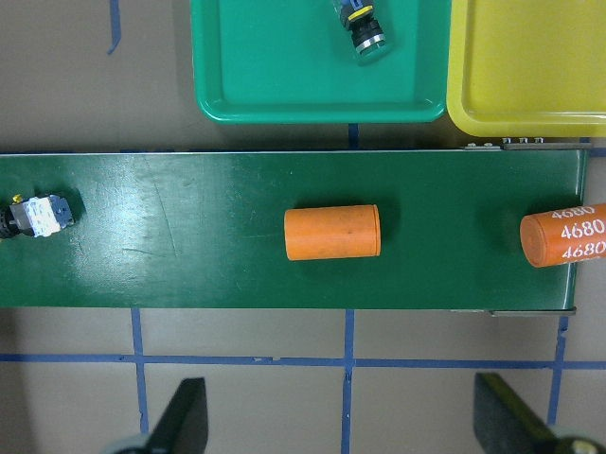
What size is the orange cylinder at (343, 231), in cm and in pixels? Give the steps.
Physical size ≈ 8.1 cm
Edge pixels: (285, 235), (380, 230)
Size in pixels = √((380 − 285)² + (235 − 230)²) = 95 px
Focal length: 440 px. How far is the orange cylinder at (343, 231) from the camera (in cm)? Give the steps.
Distance = focal length × physical size ÷ size in pixels = 440 × 8.1 ÷ 95 = 37.5 cm
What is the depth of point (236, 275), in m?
0.423
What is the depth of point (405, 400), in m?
0.515
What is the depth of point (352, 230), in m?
0.375
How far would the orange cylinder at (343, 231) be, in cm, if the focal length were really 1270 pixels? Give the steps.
Distance = focal length × physical size ÷ size in pixels = 1270 × 8.1 ÷ 95 = 108.3 cm
